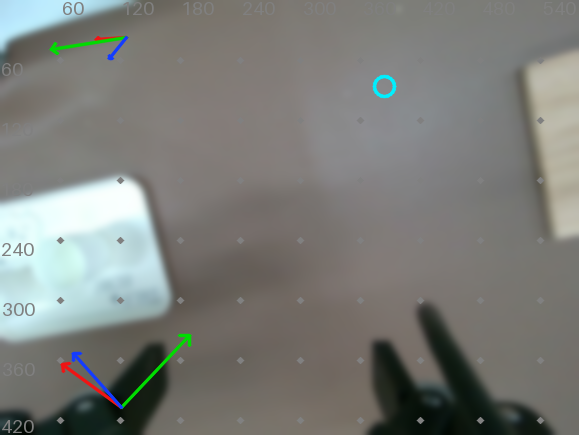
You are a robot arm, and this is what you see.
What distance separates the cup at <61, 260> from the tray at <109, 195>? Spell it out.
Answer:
Eleven centimetres
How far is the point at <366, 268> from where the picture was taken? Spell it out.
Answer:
Fifty-two centimetres
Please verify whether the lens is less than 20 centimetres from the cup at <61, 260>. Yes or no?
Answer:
No
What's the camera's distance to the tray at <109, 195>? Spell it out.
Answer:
Fifty-three centimetres
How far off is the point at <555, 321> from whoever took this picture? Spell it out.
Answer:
Fifty-one centimetres
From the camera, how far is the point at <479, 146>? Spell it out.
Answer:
Forty-eight centimetres
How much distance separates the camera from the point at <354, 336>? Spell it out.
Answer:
Fifty-four centimetres
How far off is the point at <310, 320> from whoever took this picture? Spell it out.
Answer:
Fifty-four centimetres
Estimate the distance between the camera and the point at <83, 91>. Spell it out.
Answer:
Fifty-one centimetres
